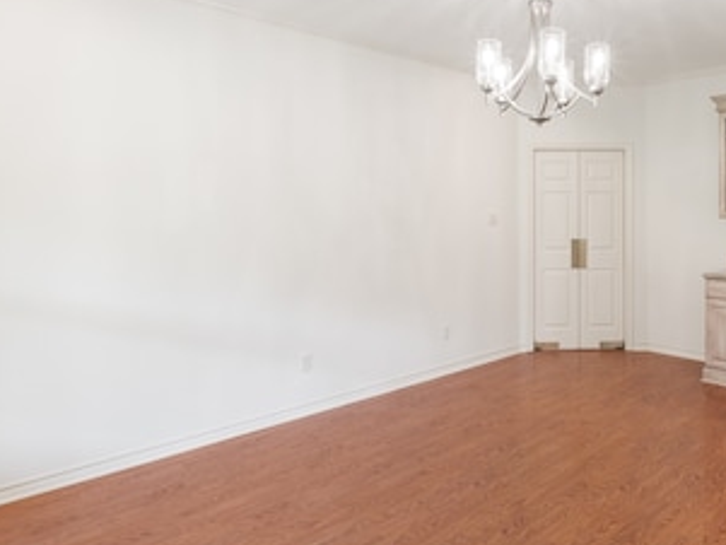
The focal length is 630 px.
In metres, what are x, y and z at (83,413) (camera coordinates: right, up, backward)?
(-1.45, -0.75, -3.84)

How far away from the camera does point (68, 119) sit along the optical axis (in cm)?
370

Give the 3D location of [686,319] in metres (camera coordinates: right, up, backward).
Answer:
(3.13, -0.46, -5.66)

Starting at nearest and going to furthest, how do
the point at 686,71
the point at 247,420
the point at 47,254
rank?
the point at 47,254
the point at 247,420
the point at 686,71

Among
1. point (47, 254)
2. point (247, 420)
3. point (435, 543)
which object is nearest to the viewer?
point (435, 543)

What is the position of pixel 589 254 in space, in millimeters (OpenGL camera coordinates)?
(2340, 184, -6161)

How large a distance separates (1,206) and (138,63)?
1.06 metres

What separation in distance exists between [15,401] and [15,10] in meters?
1.95

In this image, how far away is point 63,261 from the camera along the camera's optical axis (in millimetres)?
3730

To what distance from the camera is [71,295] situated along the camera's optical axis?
3.76 m

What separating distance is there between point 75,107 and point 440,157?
9.11 feet

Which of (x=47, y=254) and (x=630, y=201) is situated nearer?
(x=47, y=254)

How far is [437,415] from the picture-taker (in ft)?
14.7

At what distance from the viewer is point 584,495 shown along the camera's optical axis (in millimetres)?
3094

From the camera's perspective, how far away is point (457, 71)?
5.53 meters

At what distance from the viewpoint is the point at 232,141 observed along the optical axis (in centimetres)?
427

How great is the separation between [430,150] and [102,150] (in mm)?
2544

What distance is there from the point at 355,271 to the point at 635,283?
3.00 metres

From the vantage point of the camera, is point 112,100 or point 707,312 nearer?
point 112,100

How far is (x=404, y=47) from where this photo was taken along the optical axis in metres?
4.84

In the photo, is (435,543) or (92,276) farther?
(92,276)

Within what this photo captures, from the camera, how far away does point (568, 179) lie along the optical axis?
20.3 ft

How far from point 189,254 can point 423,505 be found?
2073 millimetres
